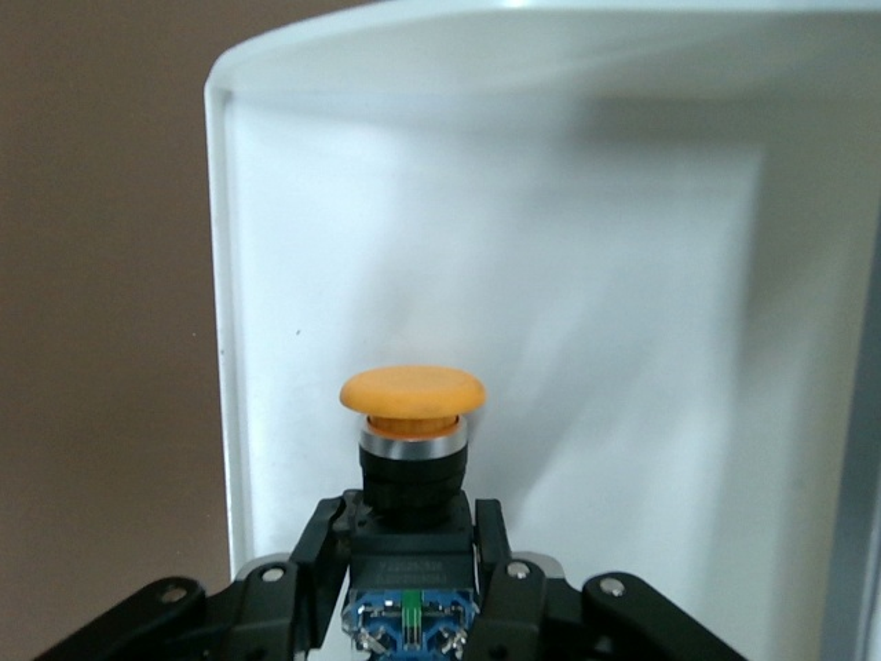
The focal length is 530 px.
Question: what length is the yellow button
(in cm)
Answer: 3.6 cm

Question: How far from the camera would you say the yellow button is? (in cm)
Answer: 13.7 cm

